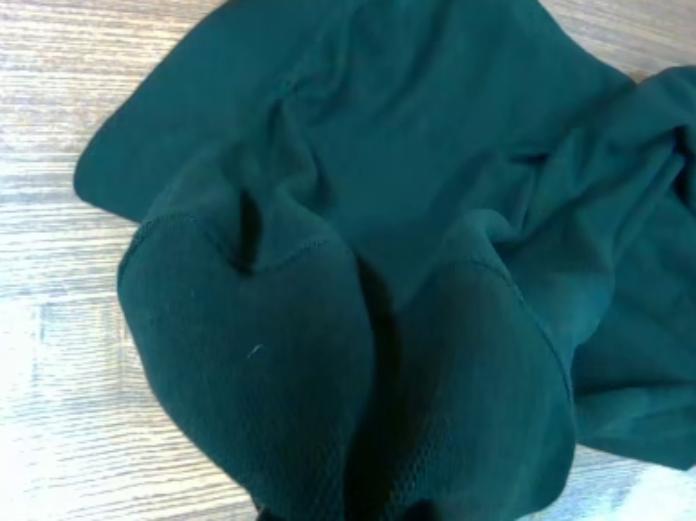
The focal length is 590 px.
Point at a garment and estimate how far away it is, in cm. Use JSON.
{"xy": [397, 154], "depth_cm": 34.2}
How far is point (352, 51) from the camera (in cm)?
33.7
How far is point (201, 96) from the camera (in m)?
0.299
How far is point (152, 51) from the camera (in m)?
0.304
